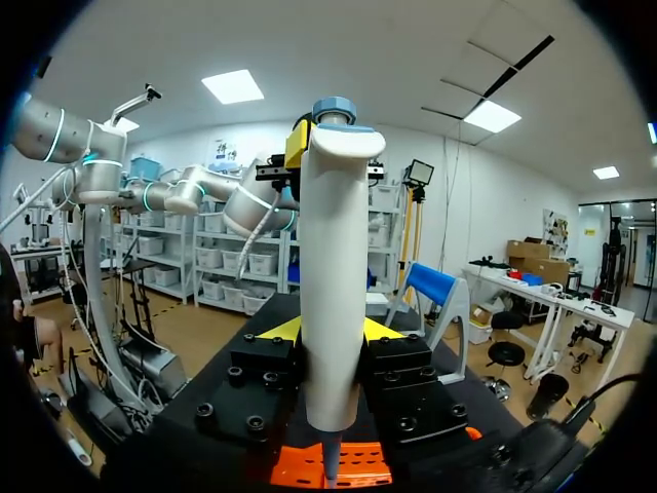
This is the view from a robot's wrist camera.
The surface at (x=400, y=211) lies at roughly 2.14 m from the camera.
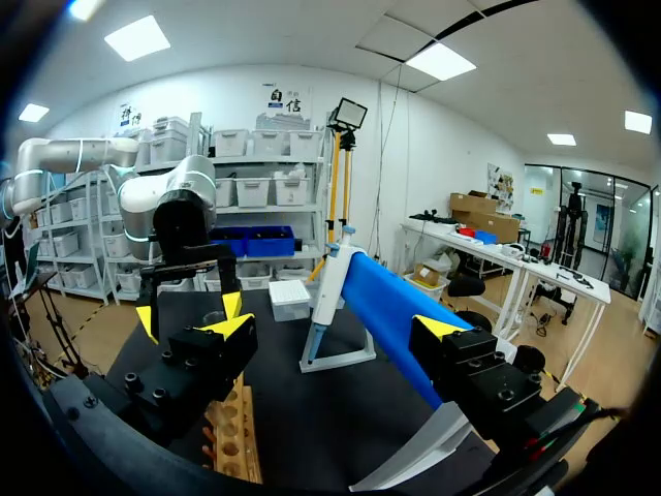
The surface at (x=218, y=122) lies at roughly 1.84 m from the camera.
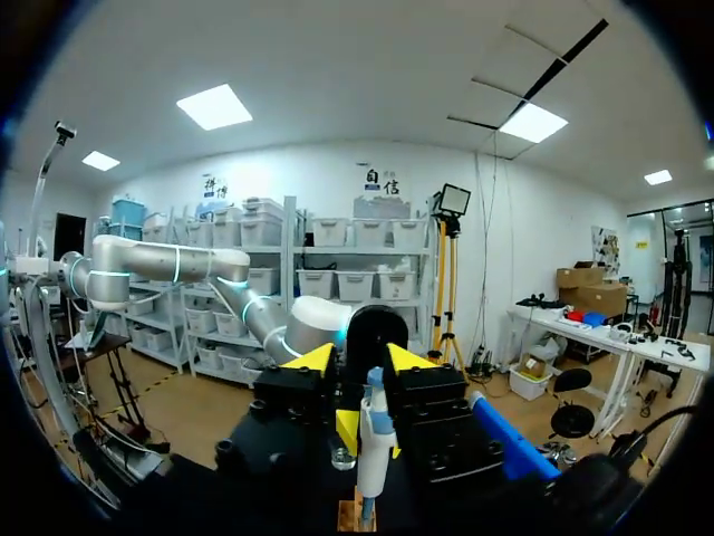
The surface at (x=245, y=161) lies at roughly 2.39 m from the camera.
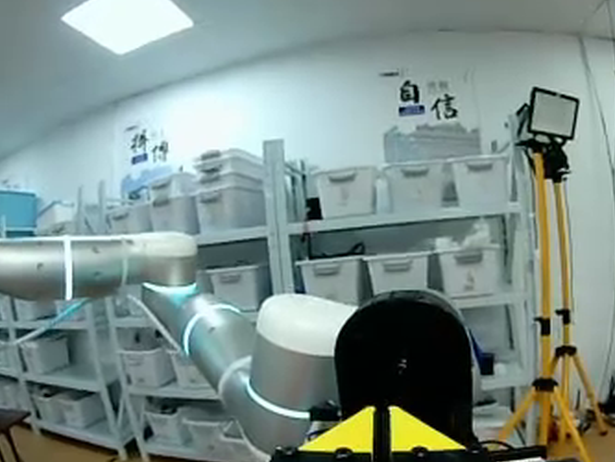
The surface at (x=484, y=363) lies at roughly 1.67 m from the camera.
